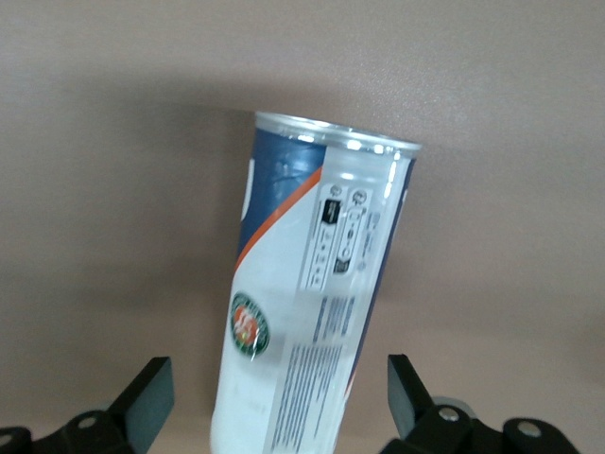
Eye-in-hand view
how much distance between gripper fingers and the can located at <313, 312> 3.4 centimeters
